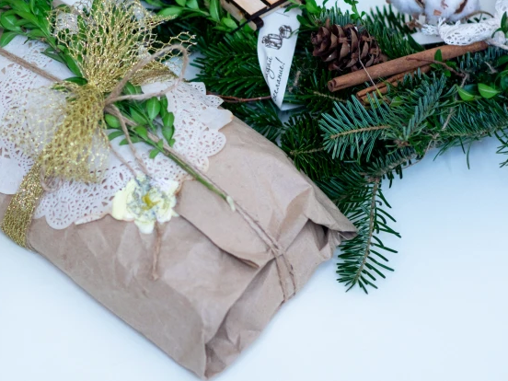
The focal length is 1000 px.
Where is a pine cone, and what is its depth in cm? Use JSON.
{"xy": [346, 47], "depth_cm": 49.1}
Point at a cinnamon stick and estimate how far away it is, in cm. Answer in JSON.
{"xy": [402, 65], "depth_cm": 50.3}
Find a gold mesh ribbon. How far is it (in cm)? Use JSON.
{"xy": [82, 107], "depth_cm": 45.6}
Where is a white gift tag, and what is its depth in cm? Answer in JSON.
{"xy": [278, 51], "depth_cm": 51.6}
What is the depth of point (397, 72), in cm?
50.6
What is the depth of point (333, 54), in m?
0.495
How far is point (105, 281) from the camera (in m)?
0.459
